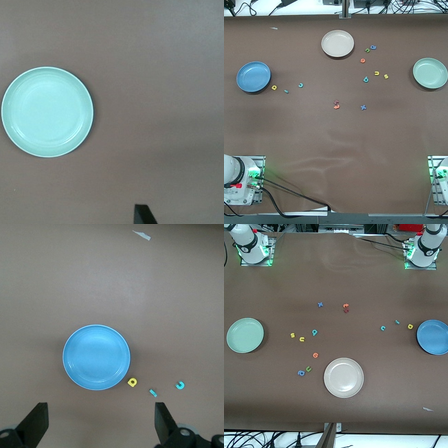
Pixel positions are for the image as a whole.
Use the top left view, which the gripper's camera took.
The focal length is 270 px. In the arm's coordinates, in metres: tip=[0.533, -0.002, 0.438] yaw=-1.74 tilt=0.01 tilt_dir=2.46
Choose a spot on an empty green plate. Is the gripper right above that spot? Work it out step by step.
Empty green plate: at (16, 132)
Going straight down, the gripper lands at: (70, 116)
Gap right in the picture ≈ -0.121 m
Gap up in the picture ≈ -0.036 m
Picture right, in the arm's axes = (cos(yaw), sin(yaw)) = (cos(-1.74), sin(-1.74)) = (-0.168, -0.986)
Picture up, in the arm's axes = (-sin(yaw), cos(yaw)) = (0.986, -0.168)
Move = gap right × picture right + gap up × picture up = -0.121 × (-0.168, -0.986) + (-0.036) × (0.986, -0.168) = (-0.015, 0.125) m
New position = tip + move = (0.533, -0.002) + (-0.015, 0.125) = (0.518, 0.123) m
Length of the move = √((-0.015)² + 0.125²) = 0.126 m
Lined up (within 0.02 m)? 0.126 ≥ 0.02, so no
